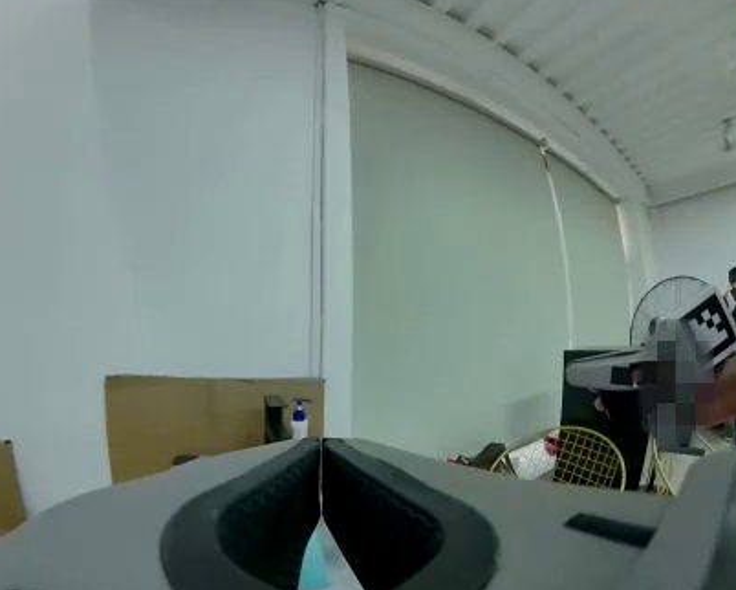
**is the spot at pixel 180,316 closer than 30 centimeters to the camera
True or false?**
False

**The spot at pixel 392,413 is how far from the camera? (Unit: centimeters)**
108.0 centimeters

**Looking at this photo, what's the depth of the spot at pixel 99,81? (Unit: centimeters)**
53.8 centimeters

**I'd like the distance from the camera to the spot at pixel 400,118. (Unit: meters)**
1.313 meters

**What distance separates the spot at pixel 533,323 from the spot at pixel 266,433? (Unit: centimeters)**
160.7 centimeters

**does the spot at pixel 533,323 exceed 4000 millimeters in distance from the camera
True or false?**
False

